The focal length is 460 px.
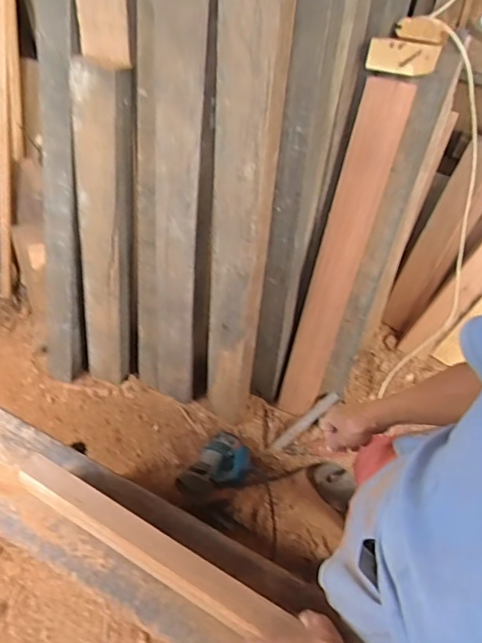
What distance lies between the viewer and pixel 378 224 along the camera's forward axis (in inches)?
47.22

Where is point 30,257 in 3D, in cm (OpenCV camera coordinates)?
(-76.2, -23.2, 168.2)

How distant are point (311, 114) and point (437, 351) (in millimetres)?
940

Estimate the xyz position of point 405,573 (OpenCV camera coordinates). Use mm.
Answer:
(139, 212, 390)

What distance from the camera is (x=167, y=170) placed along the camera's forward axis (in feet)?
3.388

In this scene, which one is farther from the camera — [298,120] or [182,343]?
[182,343]

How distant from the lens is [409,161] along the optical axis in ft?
3.719

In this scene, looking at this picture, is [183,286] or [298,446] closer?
[183,286]

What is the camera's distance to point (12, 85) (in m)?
1.511

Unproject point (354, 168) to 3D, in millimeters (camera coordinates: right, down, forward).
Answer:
(281, -379, 1150)

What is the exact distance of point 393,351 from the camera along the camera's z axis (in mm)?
1605

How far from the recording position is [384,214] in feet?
3.879

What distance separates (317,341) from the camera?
137.7 cm

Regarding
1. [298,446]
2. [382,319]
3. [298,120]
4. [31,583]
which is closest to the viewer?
[298,120]

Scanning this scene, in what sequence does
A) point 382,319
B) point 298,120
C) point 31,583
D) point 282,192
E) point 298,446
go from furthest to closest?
point 382,319, point 298,446, point 31,583, point 282,192, point 298,120

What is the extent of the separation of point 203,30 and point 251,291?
55.3cm

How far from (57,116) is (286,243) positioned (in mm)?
625

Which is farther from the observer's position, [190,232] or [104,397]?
[104,397]

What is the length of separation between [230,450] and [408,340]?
738 mm

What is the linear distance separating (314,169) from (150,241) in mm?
489

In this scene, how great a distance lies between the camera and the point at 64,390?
154.9cm

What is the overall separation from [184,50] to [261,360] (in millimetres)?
825

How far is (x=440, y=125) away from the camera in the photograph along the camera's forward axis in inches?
55.95
